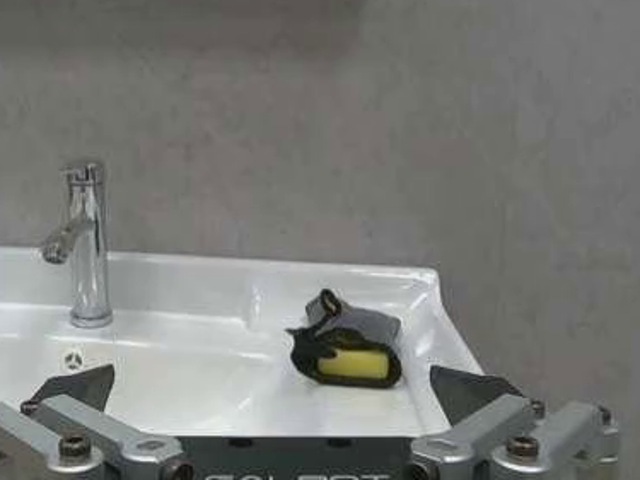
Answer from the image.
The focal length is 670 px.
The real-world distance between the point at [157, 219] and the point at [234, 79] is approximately 194mm.
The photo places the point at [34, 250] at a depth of 802mm.
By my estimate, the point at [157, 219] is 809mm from the camera.
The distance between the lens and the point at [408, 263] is 831mm.
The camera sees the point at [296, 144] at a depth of 796mm.
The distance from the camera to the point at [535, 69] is 787mm.
